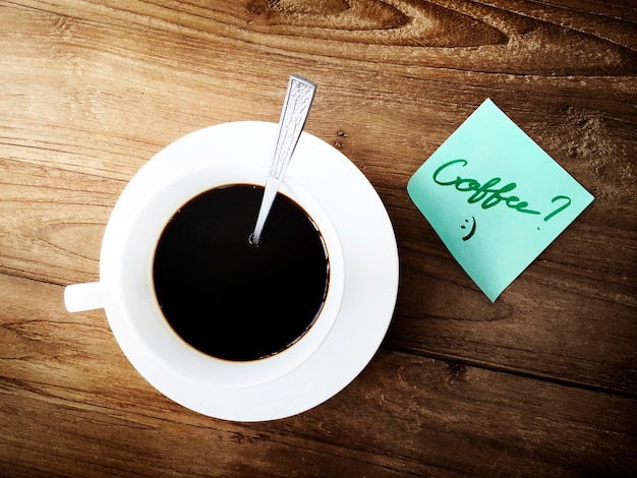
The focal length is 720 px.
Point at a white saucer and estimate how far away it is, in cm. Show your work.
Pixel: (359, 273)
Edges: (290, 415), (314, 136)
Span in pixels = sqrt((314 - 290)^2 + (415 - 136)^2) = 280 px
Physical span: about 14.1 cm
Distance from the camera = focal length * physical span / span in pixels = 720 * 14.1 / 280 = 36.3 cm
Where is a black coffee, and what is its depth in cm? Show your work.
Pixel: (239, 274)
Edges: (162, 235), (319, 310)
Span in pixels = sqrt((319 - 162)^2 + (310 - 235)^2) = 174 px
Physical span: about 8.9 cm
Distance from the camera = focal length * physical span / span in pixels = 720 * 8.9 / 174 = 36.8 cm
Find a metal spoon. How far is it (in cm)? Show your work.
Pixel: (284, 143)
Edges: (255, 245), (304, 78)
Span in pixels = sqrt((304 - 255)^2 + (245 - 78)^2) = 174 px
Physical span: about 7.3 cm
Distance from the camera = focal length * physical span / span in pixels = 720 * 7.3 / 174 = 30.2 cm
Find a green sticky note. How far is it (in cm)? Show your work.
Pixel: (495, 197)
Edges: (464, 122), (525, 266)
Span in pixels = sqrt((525 - 464)^2 + (266 - 122)^2) = 156 px
Physical span: about 8.5 cm
Distance from the camera = focal length * physical span / span in pixels = 720 * 8.5 / 156 = 39.2 cm
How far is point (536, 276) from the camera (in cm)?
39.1
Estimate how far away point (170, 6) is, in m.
0.39
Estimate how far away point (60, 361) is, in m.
0.40
